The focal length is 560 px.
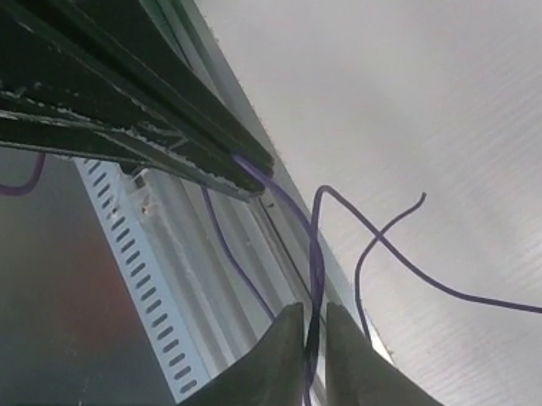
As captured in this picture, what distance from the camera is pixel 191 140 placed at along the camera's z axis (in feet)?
0.418

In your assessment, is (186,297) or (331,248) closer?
(331,248)

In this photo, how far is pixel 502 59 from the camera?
1.026ft

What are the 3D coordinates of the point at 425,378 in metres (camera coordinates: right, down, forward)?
(0.091, 0.102, 0.311)

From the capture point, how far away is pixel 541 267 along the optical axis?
0.286 metres

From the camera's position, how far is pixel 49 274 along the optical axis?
19.50 inches

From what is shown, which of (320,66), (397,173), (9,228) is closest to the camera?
(397,173)

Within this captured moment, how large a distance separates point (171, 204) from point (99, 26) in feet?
1.056

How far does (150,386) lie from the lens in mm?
419

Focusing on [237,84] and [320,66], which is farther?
[237,84]

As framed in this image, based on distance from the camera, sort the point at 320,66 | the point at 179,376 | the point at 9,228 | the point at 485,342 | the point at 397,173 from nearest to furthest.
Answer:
1. the point at 485,342
2. the point at 397,173
3. the point at 320,66
4. the point at 179,376
5. the point at 9,228

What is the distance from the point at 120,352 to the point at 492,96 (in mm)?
328

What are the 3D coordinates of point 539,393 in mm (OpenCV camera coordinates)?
(144, 102, 277)

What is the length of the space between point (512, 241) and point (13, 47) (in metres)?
0.266

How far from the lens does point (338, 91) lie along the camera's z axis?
0.367 metres

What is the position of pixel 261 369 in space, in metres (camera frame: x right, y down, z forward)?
(-0.002, 0.030, 0.097)

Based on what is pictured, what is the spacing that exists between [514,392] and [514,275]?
0.064 metres

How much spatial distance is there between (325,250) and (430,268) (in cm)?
7.0

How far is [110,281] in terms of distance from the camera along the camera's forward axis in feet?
1.490

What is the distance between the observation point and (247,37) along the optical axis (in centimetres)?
41.2

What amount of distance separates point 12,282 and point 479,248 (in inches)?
16.45

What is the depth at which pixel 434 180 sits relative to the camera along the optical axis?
1.065 feet
